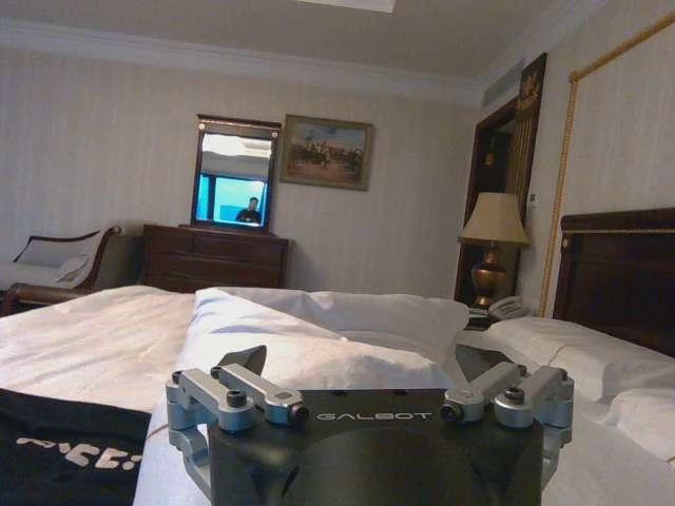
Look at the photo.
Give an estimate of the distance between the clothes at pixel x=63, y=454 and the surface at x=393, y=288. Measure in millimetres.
Straight line: 3423 mm.
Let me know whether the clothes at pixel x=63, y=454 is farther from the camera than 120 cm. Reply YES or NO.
NO
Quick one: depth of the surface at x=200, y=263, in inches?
About 130.3 in.
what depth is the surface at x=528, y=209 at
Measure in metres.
The surface at x=528, y=209 sits about 2.635 m away.
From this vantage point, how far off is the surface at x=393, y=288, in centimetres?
Depth: 386.4 cm.
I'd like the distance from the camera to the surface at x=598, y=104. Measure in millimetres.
I'd estimate 2043 mm.
